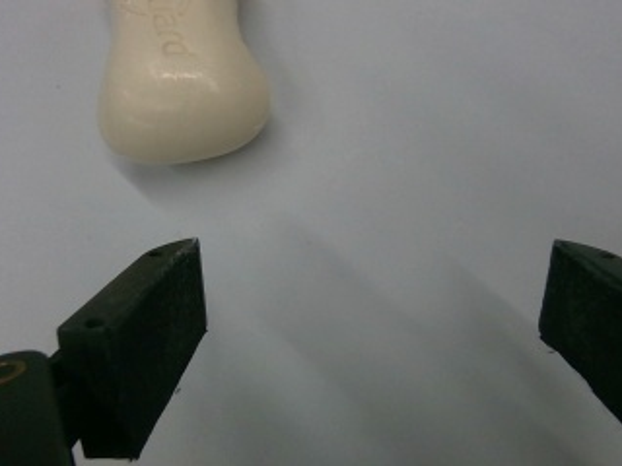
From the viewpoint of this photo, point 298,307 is 4.8 inches away.
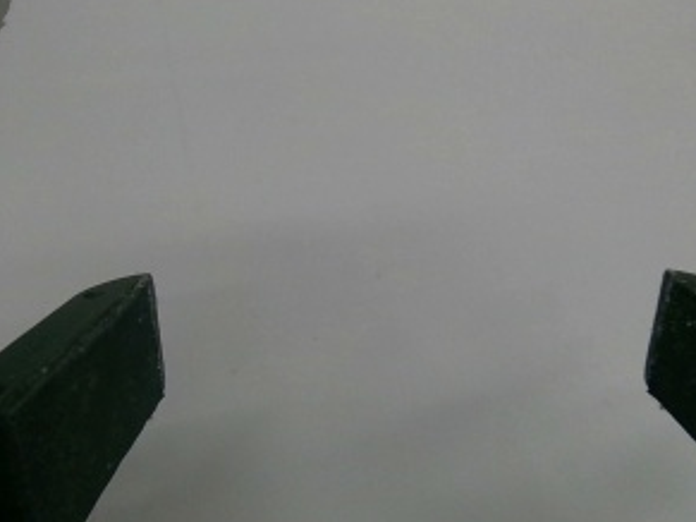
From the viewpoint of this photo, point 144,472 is 4.9 inches away.
